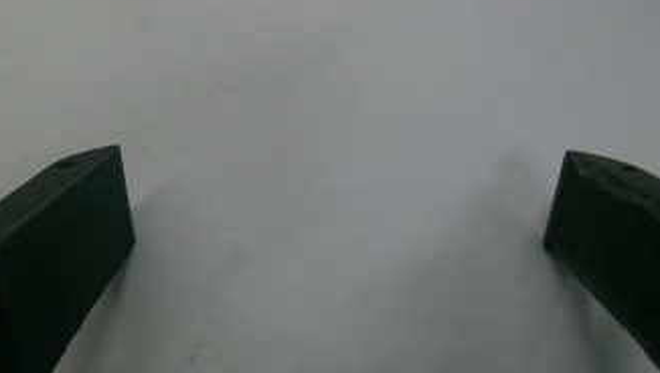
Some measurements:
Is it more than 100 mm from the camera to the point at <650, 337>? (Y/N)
N

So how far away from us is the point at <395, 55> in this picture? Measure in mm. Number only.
123

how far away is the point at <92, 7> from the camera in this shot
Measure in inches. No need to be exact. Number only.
5

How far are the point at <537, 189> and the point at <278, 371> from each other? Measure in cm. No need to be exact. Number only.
7

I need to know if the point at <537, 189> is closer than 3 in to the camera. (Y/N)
N

